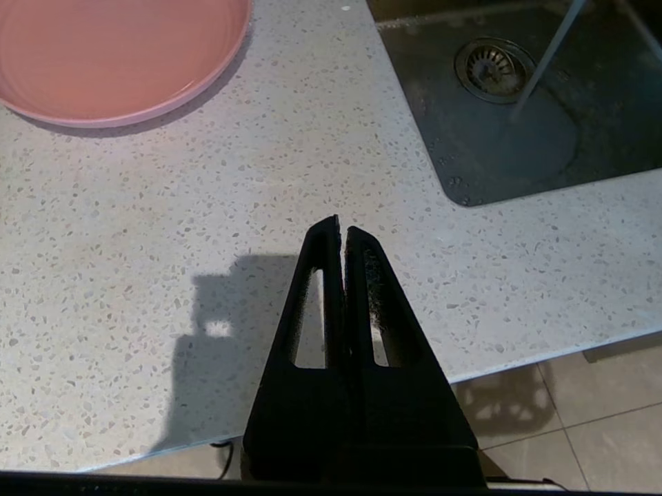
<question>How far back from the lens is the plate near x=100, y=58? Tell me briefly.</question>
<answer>Looks like 32.6 centimeters.</answer>
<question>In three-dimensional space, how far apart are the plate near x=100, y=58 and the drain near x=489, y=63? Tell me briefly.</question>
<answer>They're about 54.1 centimeters apart.</answer>
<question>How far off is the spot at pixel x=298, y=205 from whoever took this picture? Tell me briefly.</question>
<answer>Looks like 29.6 centimeters.</answer>
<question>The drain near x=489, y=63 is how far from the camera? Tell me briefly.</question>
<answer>Around 67.0 centimeters.</answer>
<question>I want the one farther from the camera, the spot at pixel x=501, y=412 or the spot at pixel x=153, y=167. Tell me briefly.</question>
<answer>The spot at pixel x=501, y=412 is deeper.</answer>
